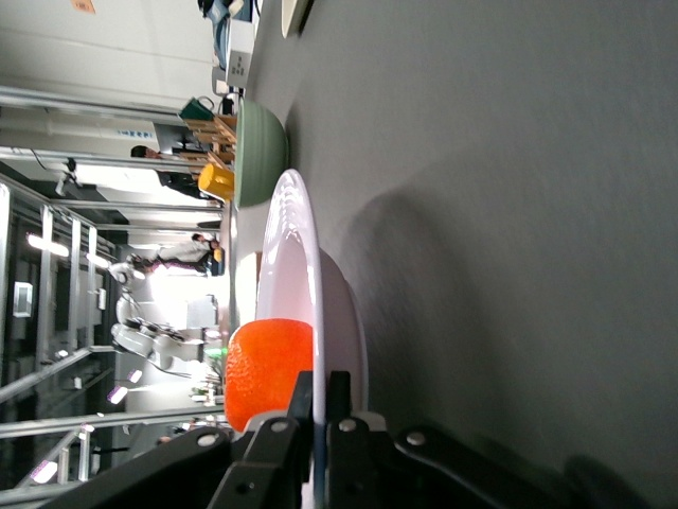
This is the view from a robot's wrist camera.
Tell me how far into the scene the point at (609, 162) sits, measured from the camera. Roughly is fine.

Around 10 centimeters.

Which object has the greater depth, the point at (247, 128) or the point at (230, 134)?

The point at (230, 134) is more distant.

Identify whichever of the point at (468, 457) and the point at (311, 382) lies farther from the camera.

Probably the point at (311, 382).

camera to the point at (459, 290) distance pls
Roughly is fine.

That's 15 centimeters.

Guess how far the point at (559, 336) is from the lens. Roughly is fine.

Somewhere near 11 centimeters.

